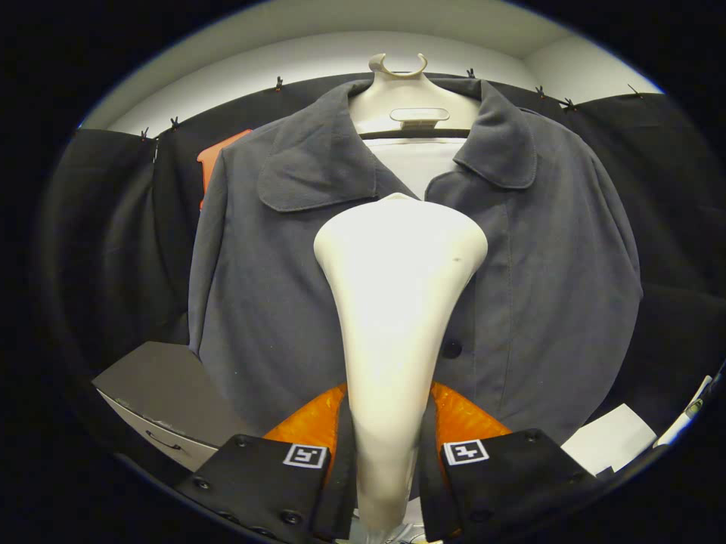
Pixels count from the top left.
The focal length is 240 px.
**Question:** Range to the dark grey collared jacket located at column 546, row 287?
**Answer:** 15.3 centimeters

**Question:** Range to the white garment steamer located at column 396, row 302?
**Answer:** 10.6 centimeters

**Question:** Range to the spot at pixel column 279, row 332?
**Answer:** 17.3 centimeters

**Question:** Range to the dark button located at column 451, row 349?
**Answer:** 15.9 centimeters

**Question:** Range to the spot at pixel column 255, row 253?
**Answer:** 17.5 centimeters

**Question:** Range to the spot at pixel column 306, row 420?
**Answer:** 9.0 centimeters

